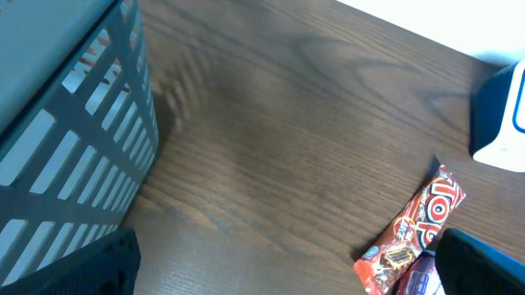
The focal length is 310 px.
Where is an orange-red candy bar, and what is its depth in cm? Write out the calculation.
Location: (412, 231)
Endpoints: (364, 287), (455, 182)
Span in the image = √((455 - 364)² + (287 - 182)²) = 139 px
Actual span ≈ 16.2 cm
Distance = focal length × actual span / span in the image = 310 × 16.2 / 139 = 36.1 cm
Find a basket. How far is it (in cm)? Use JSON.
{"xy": [68, 134], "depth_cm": 14.2}
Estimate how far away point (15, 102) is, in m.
0.08
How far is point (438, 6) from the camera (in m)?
0.41
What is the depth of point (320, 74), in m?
0.41
